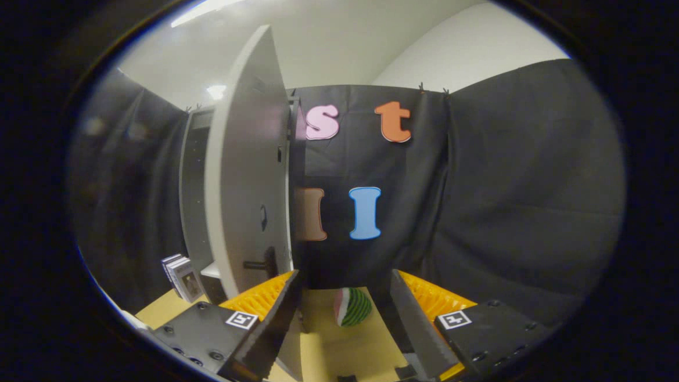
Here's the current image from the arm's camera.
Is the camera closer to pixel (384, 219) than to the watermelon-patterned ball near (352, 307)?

Nope

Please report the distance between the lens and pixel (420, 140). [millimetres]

I'd say 869 mm.

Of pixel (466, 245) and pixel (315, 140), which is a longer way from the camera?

My answer is pixel (315, 140).

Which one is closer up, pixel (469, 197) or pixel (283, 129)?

The nearer one is pixel (283, 129).

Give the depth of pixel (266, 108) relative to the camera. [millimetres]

Approximately 271 mm.

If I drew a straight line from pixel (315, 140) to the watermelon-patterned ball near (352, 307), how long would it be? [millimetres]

I'd say 882 mm.

